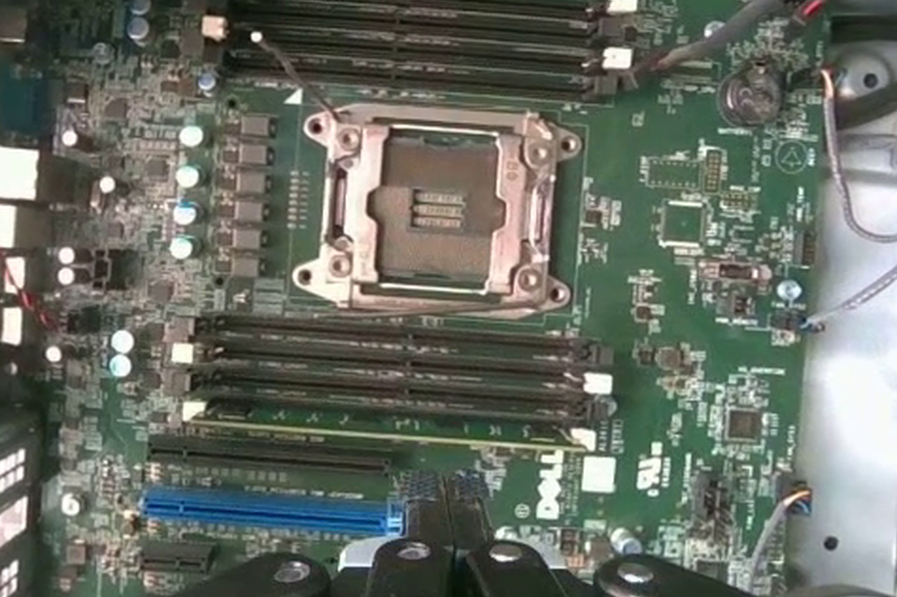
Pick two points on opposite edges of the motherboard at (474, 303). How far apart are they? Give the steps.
True size ≈ 28.5 cm
Edge pixels: (49, 293), (806, 311)
Size in pixels = sqrt((806 - 49)^2 + (311 - 293)^2) = 757 px
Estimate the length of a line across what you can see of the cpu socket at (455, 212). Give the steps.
True size ≈ 8.3 cm
Edge pixels: (324, 204), (550, 219)
Size in pixels = sqrt((550 - 324)^2 + (219 - 204)^2) = 226 px
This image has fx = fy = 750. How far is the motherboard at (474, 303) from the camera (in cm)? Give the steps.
Distance from the camera = focal length * true size / size in pixels = 750 * 28.5 / 757 = 28.2 cm
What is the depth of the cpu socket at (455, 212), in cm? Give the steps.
Distance from the camera = focal length * true size / size in pixels = 750 * 8.3 / 226 = 27.5 cm
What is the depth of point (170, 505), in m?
0.272
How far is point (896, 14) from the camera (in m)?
0.290
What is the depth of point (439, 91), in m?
0.278
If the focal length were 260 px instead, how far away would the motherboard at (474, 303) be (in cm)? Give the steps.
Distance from the camera = focal length * true size / size in pixels = 260 * 28.5 / 757 = 9.8 cm
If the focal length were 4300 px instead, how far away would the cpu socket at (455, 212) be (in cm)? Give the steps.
Distance from the camera = focal length * true size / size in pixels = 4300 * 8.3 / 226 = 157.9 cm
